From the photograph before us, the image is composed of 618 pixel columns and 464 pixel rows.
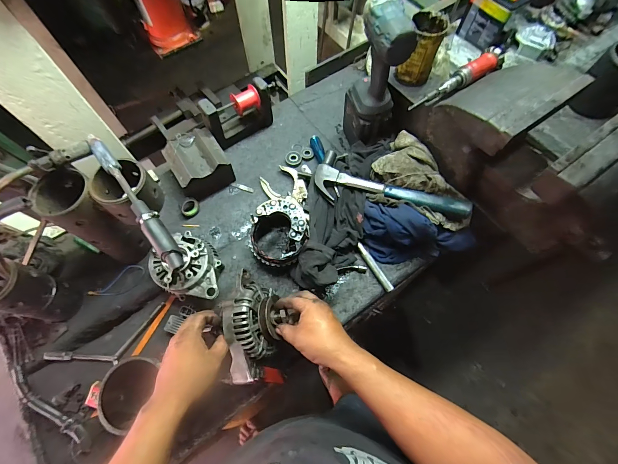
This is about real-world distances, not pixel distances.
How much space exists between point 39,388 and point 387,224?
752 millimetres

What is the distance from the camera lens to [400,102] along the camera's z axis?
0.651 metres

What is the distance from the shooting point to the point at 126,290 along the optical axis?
63.2 cm

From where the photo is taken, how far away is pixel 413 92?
64.8cm

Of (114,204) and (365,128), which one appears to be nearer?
(114,204)

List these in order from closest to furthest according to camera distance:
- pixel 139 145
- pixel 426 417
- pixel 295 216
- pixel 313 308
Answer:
pixel 426 417
pixel 313 308
pixel 295 216
pixel 139 145

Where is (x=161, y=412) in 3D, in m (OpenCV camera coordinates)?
(-0.194, 0.237, 0.387)

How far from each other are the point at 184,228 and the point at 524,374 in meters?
1.690

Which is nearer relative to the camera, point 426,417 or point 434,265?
point 426,417

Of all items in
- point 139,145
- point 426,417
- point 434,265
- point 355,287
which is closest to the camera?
point 426,417

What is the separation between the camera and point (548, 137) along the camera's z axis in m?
0.756

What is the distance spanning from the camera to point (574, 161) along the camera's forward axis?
437 millimetres

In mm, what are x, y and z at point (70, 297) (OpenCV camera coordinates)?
(-501, 137, 611)

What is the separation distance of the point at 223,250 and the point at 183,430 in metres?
0.349

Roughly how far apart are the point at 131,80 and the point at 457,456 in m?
2.706

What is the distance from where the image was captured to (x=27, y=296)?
1.632ft

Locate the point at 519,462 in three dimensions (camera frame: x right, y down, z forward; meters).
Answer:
(0.219, 0.240, 0.319)

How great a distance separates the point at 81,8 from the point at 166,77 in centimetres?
57.7

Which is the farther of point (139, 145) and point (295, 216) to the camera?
point (139, 145)

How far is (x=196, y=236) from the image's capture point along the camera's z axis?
0.678m

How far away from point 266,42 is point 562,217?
3.562 feet

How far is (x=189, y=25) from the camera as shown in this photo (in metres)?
0.761

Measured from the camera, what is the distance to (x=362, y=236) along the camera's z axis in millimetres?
652
